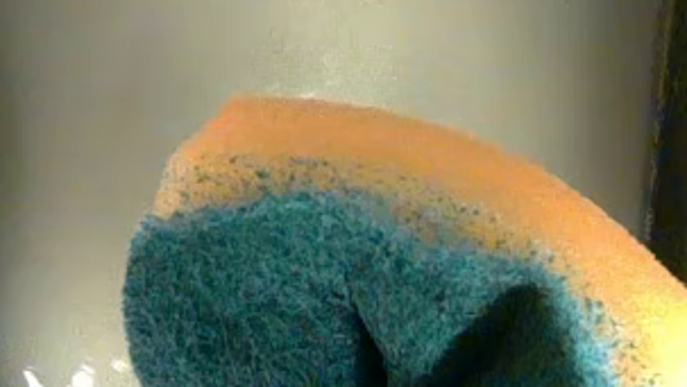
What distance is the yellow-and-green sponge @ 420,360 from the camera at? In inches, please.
It's roughly 3.5 in from the lens.

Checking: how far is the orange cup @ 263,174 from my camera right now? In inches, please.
No orange cup in view, so I can't say.

